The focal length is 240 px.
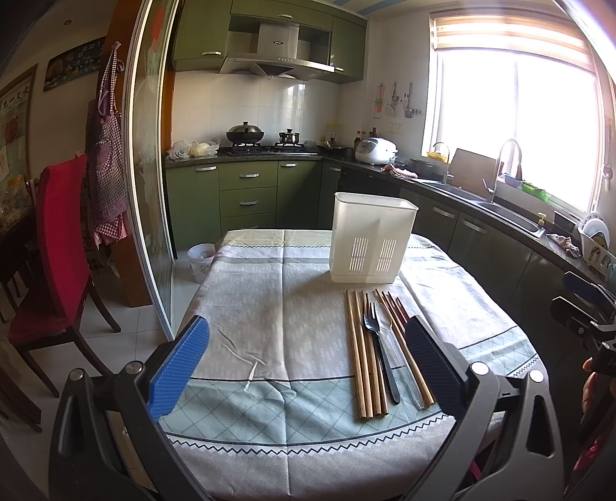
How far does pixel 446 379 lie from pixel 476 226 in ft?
3.399

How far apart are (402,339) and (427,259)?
12.02 inches

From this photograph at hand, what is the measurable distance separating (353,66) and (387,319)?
2.304 meters

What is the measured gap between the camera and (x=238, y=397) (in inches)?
8.60

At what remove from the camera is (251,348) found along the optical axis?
287mm

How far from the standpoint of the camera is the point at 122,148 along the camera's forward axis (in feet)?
1.835

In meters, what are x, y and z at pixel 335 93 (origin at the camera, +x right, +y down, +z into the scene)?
(0.324, -1.719, 2.133)

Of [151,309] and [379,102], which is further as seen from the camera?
[379,102]

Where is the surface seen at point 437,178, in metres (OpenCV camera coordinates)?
(0.926, -0.522, 1.432)

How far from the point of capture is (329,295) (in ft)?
1.313

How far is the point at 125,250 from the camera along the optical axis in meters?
1.027

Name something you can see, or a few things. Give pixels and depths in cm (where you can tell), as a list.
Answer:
- clear plastic spoon (389,327)
- white slotted utensil holder (371,239): 39.0 cm
- patterned tablecloth (246,293): 38.9 cm
- dark wall calendar plaque (75,63)

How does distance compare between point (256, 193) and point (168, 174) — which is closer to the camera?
point (168, 174)

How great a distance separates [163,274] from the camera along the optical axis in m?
1.178

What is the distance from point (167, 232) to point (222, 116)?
1.152 metres

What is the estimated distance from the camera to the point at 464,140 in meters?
1.298

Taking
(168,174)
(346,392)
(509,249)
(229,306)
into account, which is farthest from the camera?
(168,174)

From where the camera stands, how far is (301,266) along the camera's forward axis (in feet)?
1.561
